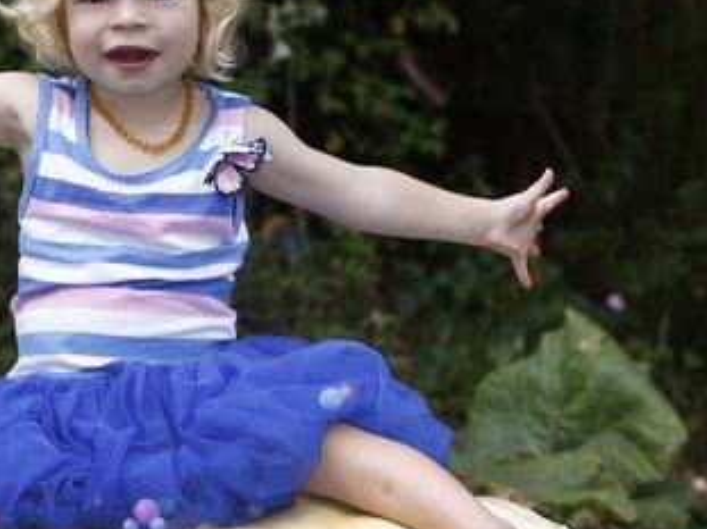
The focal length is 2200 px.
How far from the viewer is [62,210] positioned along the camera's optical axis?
2.32m

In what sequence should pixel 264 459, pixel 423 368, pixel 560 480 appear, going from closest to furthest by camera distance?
pixel 264 459
pixel 560 480
pixel 423 368

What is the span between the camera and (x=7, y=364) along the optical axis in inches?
233

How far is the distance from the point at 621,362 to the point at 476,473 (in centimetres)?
38

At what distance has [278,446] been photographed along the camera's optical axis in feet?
6.80

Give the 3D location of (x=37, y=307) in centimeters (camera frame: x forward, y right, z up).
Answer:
(232, -33, -5)

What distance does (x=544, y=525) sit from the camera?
2351 mm

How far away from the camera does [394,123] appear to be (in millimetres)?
7057

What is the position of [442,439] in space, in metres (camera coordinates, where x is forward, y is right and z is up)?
(2.25, 0.09, -0.18)

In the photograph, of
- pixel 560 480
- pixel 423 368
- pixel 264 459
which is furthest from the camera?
pixel 423 368

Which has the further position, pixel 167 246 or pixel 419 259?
pixel 419 259

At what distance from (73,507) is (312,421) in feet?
0.80

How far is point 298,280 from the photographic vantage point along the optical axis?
6213mm

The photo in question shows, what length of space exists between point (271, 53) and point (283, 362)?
455 centimetres

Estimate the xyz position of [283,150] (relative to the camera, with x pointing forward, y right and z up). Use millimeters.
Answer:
(2446, -78, 126)

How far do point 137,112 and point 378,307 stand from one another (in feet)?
14.4

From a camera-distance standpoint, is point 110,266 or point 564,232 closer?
point 110,266

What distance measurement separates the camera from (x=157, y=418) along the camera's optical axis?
7.03 ft

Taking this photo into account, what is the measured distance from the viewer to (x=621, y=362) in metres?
3.64

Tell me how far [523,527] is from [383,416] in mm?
228

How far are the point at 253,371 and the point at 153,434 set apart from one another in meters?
0.14

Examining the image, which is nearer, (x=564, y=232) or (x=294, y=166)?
(x=294, y=166)

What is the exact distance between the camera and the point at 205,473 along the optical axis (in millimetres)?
2070
